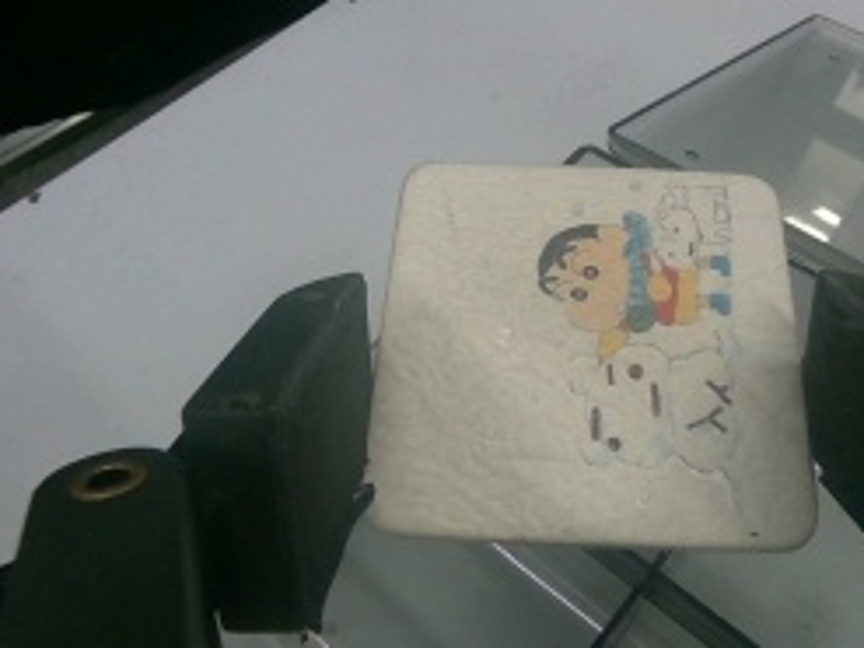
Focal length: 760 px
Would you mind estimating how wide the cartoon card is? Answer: 5.2 centimetres, roughly.
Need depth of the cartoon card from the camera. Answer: Somewhere near 9.1 centimetres.
